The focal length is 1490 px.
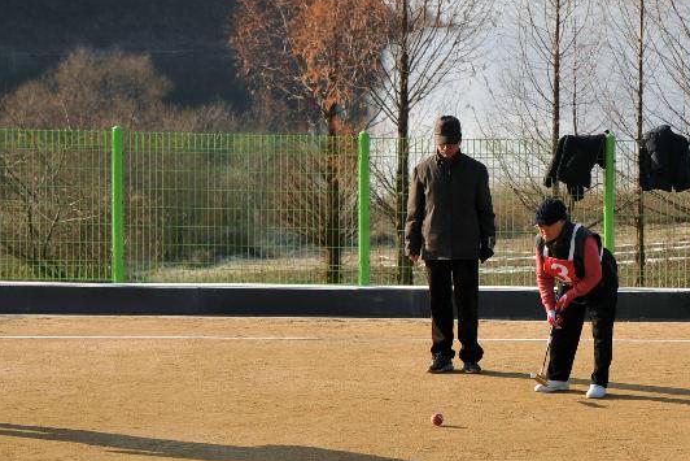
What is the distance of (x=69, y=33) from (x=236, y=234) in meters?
61.2

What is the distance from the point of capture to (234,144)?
17.0 m

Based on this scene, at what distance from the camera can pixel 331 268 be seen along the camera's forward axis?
17265mm

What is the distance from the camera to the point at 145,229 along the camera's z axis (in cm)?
1711

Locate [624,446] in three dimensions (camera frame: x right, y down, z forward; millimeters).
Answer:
(1771, 1365, 9488)

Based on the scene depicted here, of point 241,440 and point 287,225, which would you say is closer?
point 241,440

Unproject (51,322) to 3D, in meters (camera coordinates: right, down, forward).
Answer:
(-3.08, 0.97, 15.53)

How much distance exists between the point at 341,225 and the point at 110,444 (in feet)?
26.9

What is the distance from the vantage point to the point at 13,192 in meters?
17.4

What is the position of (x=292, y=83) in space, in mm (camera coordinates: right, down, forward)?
(-1981, -5520, 56167)

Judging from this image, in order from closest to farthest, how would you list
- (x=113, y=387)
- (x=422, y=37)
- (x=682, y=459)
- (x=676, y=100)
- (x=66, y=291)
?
(x=682, y=459), (x=113, y=387), (x=66, y=291), (x=422, y=37), (x=676, y=100)

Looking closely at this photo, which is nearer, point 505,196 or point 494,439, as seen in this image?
point 494,439

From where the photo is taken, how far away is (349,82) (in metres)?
34.7

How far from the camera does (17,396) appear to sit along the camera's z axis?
36.6 feet

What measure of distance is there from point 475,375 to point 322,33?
2423 cm

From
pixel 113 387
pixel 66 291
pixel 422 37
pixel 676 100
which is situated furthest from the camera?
pixel 676 100

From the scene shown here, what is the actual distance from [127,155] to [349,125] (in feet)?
64.2

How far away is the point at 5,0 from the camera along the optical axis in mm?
76712

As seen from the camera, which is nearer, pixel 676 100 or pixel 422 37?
pixel 422 37

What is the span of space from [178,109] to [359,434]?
4070cm

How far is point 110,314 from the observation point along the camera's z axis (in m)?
16.2

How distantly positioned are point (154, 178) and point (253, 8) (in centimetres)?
2947

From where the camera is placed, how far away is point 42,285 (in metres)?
16.2
